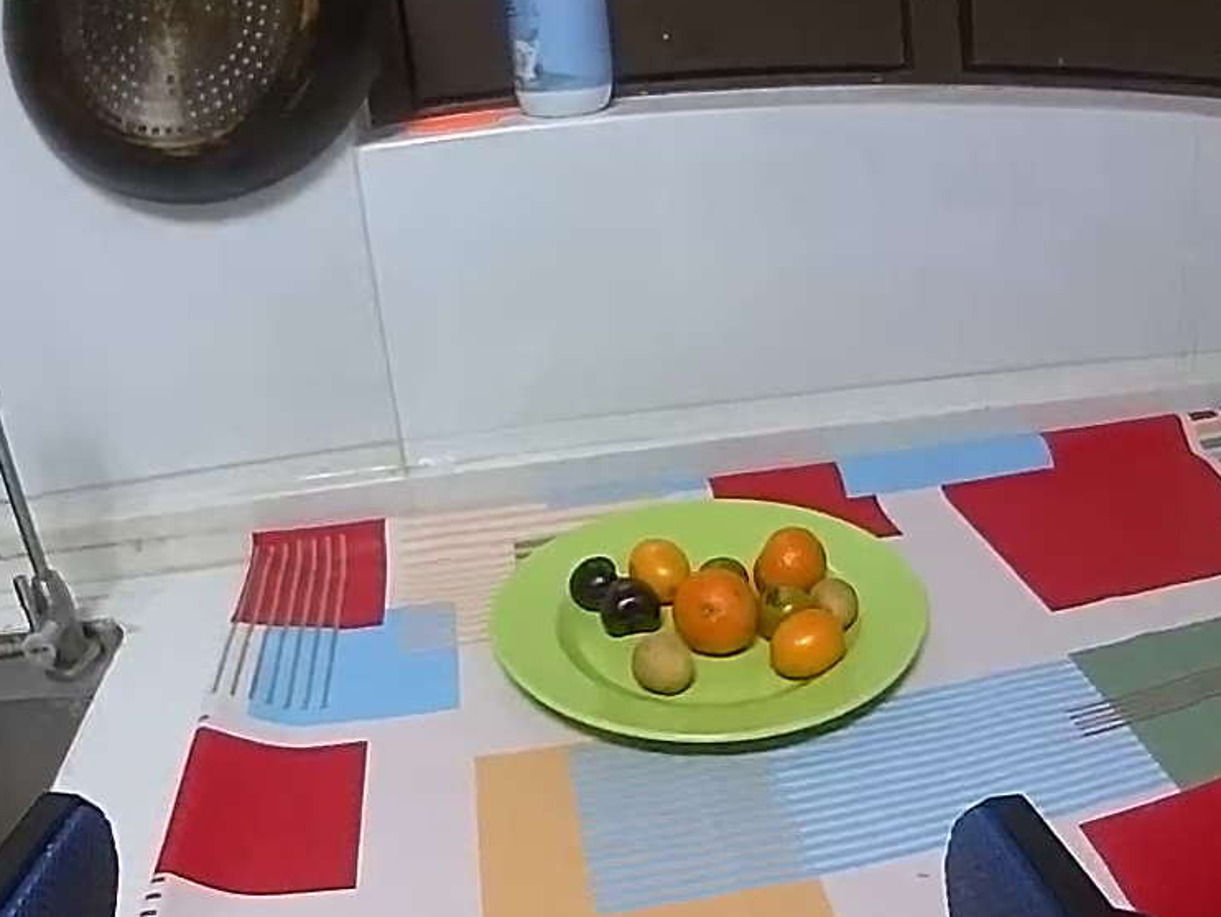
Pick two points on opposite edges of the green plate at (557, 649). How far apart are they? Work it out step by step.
Actual span ≈ 21.5 cm
Opposite edges: (491, 622), (925, 622)
Span in pixels = 925 - 491 = 434 px
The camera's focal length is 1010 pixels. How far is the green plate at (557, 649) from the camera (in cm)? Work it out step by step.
Distance from the camera = focal length × actual span / span in pixels = 1010 × 21.5 / 434 = 50.0 cm
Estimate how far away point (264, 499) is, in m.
0.62
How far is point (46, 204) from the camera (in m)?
0.54
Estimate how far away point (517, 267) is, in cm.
58.4
